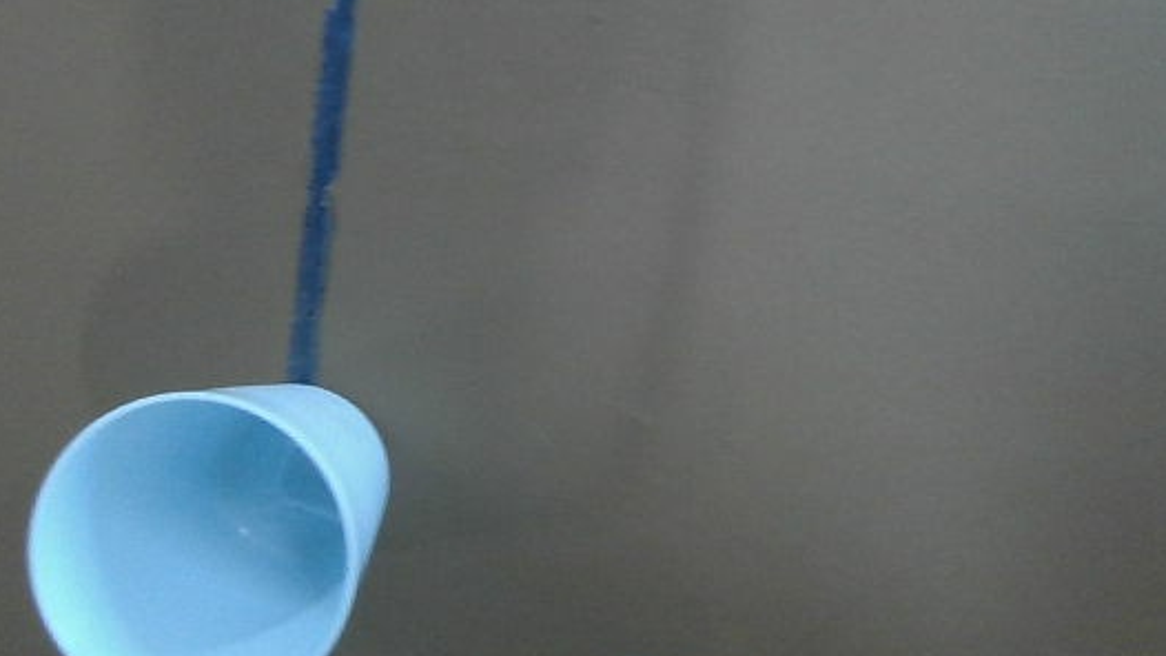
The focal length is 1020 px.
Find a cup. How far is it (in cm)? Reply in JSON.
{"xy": [202, 526], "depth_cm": 29.9}
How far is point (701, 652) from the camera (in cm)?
31.7
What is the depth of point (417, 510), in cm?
32.0
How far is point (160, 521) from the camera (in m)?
0.282
